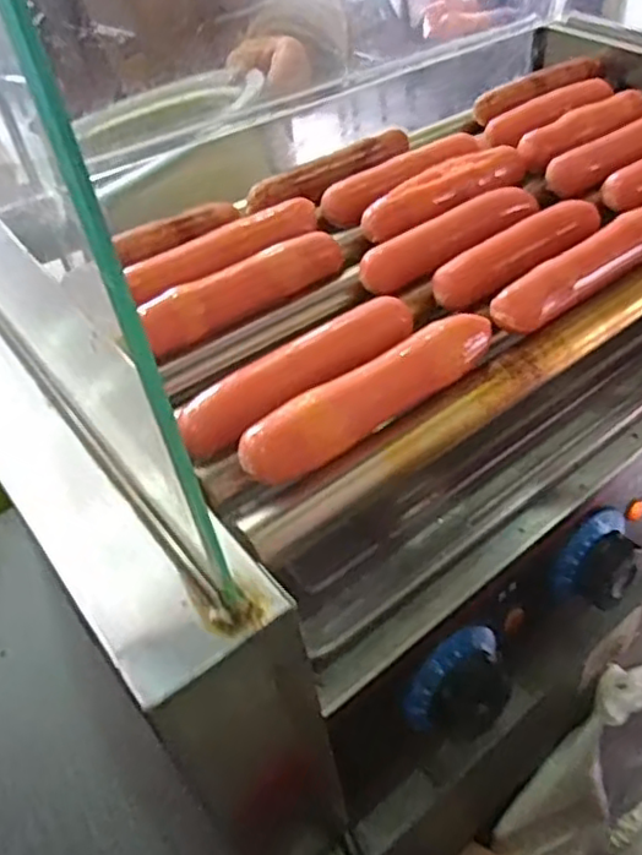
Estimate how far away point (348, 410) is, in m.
0.303
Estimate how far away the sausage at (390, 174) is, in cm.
46.7
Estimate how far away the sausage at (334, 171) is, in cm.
47.1
